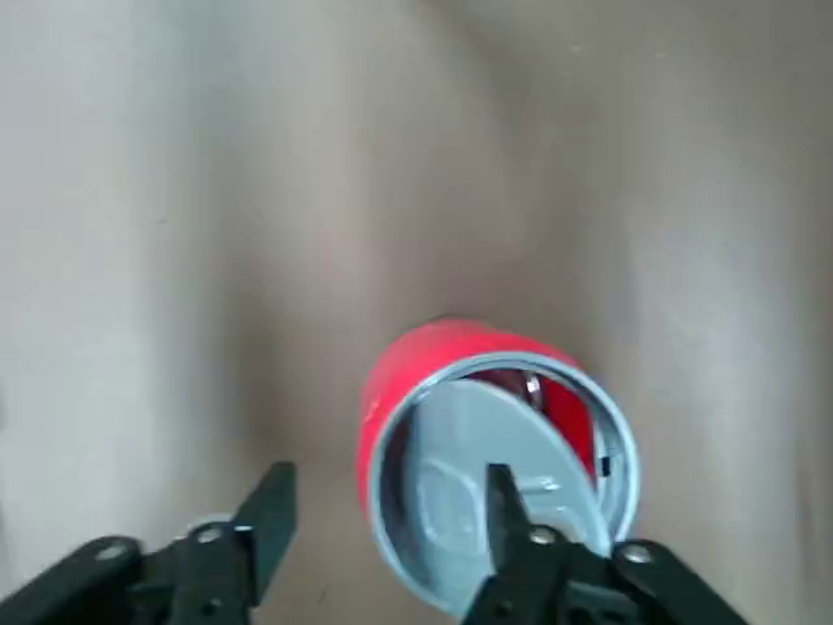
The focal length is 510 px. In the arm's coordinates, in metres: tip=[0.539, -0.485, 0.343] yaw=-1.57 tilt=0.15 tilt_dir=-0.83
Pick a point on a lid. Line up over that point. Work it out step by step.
Lid: at (466, 423)
Going straight down, the gripper lands at: (376, 365)
Gap right in the picture ~ 0.050 m
Gap up in the picture ~ -0.013 m
Picture right, in the arm's axes = (cos(yaw), sin(yaw)) = (cos(-1.57), sin(-1.57)) = (0.001, -1.000)
Picture up, in the arm's axes = (-sin(yaw), cos(yaw)) = (1.000, 0.001)
Move = gap right * picture right + gap up * picture up = 0.050 * (0.001, -1.000) + (-0.013) * (1.000, 0.001) = (-0.013, -0.050) m
Target = tip + move = (0.539, -0.485) + (-0.013, -0.050) = (0.526, -0.535) m
Length of the move = sqrt((-0.013)**2 + (-0.050)**2) = 0.052 m
Lined up before the move (within 0.02 m)? 0.052 >= 0.02, so no
